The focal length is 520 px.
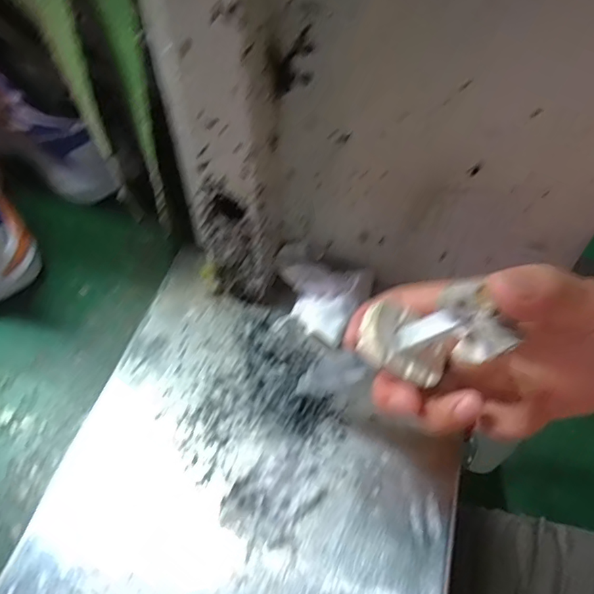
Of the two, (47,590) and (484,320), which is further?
(47,590)

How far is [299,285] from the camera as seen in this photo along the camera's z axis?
0.372 meters

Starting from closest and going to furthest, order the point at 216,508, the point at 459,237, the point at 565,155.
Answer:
the point at 565,155 → the point at 216,508 → the point at 459,237

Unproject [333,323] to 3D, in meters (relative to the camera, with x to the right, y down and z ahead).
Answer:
(0.025, 0.018, 0.353)

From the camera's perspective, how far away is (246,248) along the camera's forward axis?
0.341m

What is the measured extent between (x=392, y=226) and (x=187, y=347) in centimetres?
16.5

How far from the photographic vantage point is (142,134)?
33.8cm

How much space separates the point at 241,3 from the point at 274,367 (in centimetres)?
21.8

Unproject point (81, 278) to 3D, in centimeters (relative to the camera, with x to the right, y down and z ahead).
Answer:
(-17.9, -1.5, 42.9)

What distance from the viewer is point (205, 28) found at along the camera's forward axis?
0.740 ft

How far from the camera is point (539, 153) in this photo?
27.4 centimetres

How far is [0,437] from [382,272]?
0.291 metres

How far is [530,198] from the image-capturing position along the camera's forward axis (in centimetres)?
29.6

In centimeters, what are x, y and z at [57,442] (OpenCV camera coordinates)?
(-16.3, 9.9, 35.2)

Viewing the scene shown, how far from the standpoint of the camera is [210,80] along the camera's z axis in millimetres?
249

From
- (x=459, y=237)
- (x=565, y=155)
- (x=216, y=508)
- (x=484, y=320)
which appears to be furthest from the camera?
(x=459, y=237)

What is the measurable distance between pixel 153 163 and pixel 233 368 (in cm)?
15.0

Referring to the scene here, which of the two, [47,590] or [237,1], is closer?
[237,1]

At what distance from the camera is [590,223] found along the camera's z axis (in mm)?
302

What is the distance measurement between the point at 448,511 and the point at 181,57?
29.0 centimetres

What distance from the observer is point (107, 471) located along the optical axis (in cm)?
31.6

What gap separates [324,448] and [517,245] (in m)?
0.179

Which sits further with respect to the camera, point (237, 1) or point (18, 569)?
point (18, 569)
